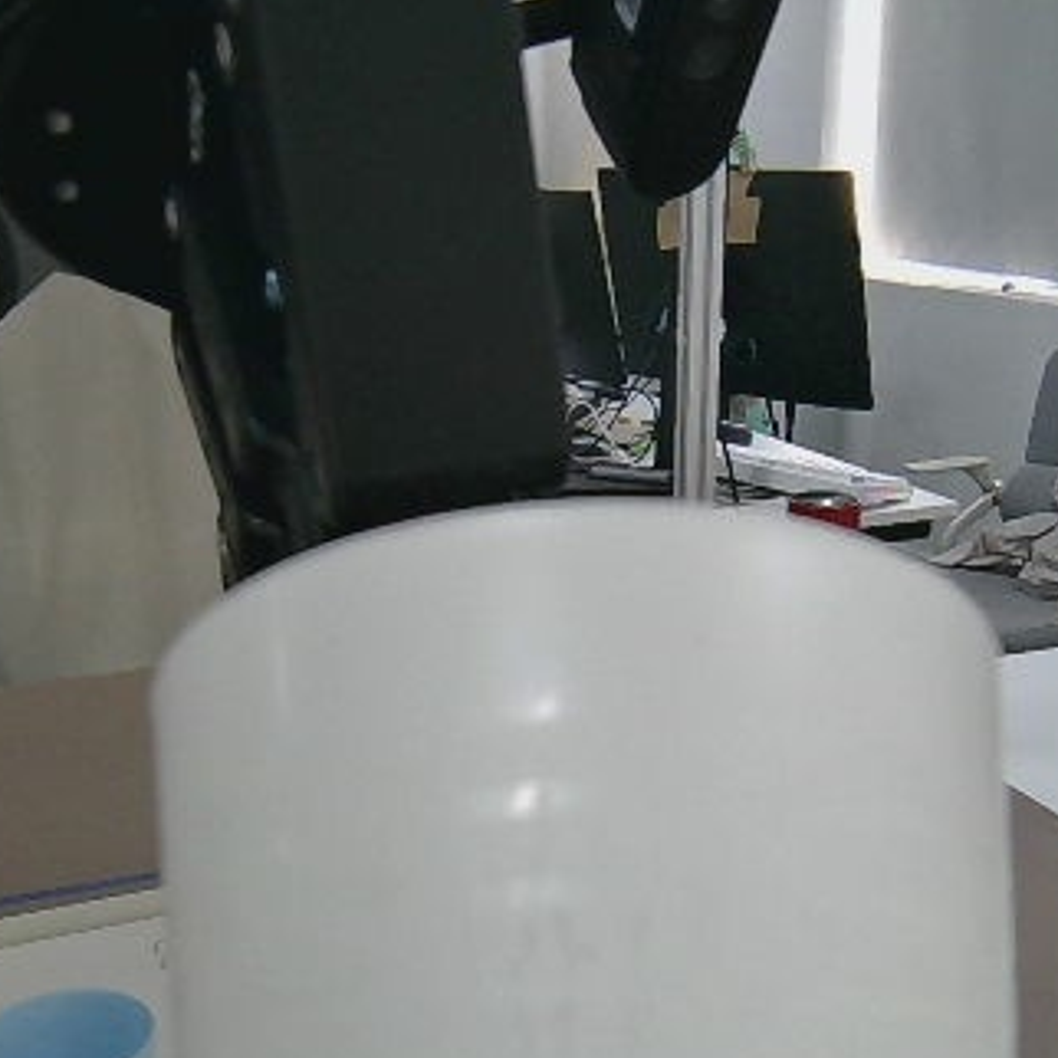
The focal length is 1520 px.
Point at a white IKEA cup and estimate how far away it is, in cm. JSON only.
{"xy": [586, 816], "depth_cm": 12.2}
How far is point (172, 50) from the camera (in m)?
0.21
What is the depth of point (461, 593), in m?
0.13
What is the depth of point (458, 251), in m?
0.17
